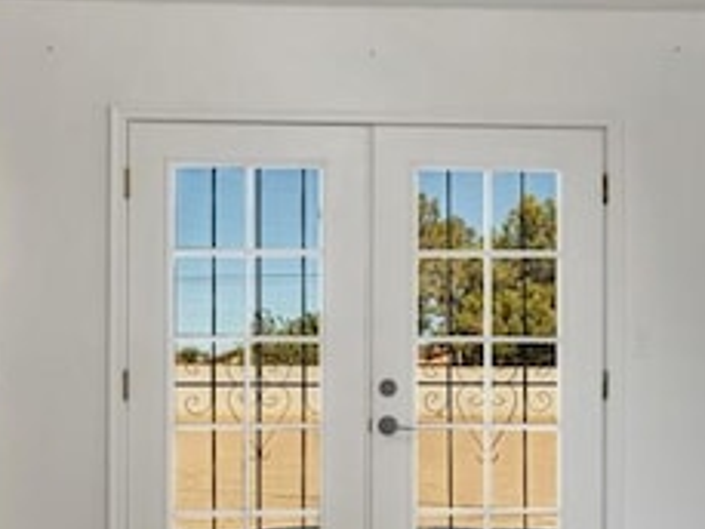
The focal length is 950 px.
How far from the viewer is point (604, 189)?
356 cm

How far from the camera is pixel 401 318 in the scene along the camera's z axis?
3.49 m

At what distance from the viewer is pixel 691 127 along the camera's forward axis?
359 cm

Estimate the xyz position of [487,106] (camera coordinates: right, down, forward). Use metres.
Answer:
(0.50, -0.57, 3.56)

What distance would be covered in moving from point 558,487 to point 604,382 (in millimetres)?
425

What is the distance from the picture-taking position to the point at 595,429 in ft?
11.4

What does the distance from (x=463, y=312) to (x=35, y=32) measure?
1.84m

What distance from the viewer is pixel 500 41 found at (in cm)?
359

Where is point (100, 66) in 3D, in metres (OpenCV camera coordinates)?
(-0.91, -0.70, 3.52)

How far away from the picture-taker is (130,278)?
3.46 m

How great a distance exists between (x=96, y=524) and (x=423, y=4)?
7.25ft

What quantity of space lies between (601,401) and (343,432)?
0.97 m

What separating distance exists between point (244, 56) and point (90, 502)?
1.71 meters

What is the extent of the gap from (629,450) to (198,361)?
1624 mm

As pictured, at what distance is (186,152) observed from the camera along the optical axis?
351 cm

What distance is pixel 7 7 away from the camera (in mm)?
3514

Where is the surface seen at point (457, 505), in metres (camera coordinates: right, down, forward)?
(0.39, 0.90, 3.44)

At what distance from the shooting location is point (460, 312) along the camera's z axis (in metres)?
3.51
